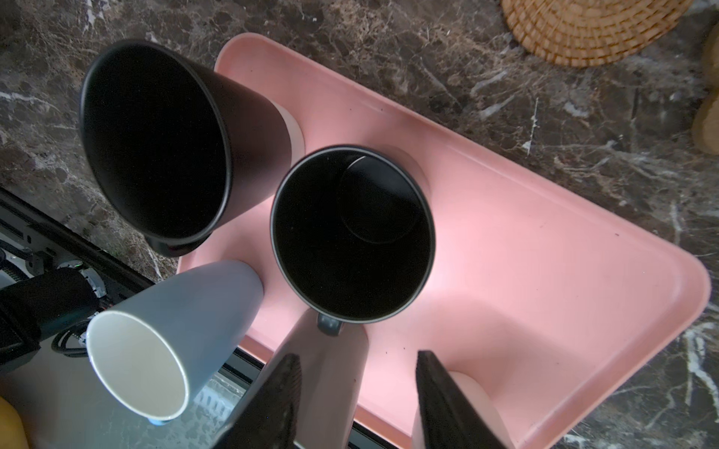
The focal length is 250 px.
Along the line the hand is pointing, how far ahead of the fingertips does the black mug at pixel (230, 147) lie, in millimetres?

Roughly 54mm.

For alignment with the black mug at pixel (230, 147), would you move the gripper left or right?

Pretty sure it's left.

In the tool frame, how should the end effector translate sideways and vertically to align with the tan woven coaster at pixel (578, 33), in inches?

Go 5in to the right and 5in up.

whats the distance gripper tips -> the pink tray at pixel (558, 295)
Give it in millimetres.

My estimate: 183mm.

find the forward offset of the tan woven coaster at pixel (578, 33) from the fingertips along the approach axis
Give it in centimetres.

About 12cm along the axis.

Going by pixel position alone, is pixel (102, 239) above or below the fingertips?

In the shot, pixel (102, 239) is above the fingertips.

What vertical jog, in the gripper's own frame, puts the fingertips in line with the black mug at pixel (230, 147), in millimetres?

Shift 65mm up.

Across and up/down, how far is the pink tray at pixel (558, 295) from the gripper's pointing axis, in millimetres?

Move 154mm to the right and 46mm down.

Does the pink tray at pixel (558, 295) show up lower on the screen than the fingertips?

No.

